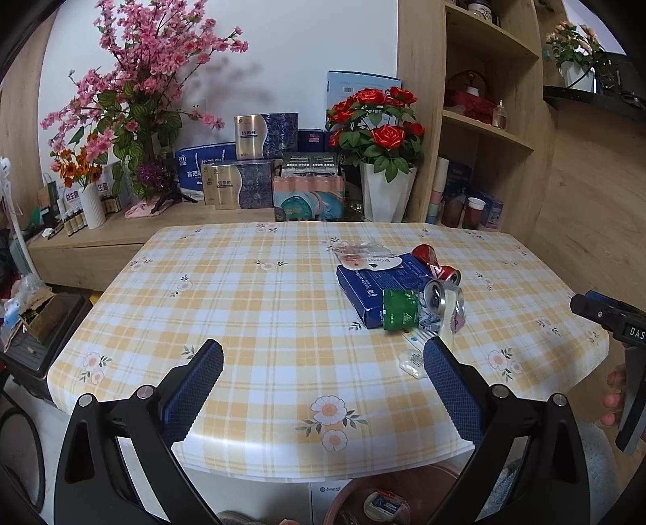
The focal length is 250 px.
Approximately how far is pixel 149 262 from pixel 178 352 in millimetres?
299

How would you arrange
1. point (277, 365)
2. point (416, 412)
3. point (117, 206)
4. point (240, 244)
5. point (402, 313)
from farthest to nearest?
point (117, 206) > point (240, 244) > point (402, 313) > point (277, 365) > point (416, 412)

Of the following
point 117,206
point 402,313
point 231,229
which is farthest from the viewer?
point 117,206

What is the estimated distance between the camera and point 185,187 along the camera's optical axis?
865 mm

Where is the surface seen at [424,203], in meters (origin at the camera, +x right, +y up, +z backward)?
(0.301, 0.189, -0.668)

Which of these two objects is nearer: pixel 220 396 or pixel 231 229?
pixel 220 396

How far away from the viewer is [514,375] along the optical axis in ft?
0.860

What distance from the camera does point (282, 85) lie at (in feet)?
2.475

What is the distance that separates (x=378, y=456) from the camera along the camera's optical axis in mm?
202

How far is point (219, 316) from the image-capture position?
1.175ft

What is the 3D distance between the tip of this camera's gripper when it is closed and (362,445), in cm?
17.6

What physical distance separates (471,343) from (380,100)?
554mm

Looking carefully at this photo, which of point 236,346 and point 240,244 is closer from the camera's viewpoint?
point 236,346

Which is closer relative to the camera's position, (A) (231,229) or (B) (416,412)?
(B) (416,412)

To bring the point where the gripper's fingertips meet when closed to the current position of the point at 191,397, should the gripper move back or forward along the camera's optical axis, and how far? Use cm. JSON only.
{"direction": "back", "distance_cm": 5.6}

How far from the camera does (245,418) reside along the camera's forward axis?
0.228 m

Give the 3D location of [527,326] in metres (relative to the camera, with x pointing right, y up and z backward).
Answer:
(0.395, -0.111, -0.345)

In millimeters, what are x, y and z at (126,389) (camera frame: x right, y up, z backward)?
(-256, -160, -222)

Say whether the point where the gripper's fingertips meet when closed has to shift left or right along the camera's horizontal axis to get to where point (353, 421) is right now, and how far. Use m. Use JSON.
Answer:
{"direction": "right", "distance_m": 0.035}

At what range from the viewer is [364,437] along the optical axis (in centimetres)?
21.7

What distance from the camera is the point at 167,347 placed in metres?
0.294

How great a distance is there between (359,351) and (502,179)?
2.989 ft

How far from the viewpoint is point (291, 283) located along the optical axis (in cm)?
43.6

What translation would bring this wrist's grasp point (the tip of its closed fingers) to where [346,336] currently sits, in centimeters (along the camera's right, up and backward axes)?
(3.5, -6.1, -21.1)

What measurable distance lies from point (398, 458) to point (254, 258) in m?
0.436

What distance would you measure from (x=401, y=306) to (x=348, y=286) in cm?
9.1

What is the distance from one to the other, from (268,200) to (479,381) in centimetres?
82.1
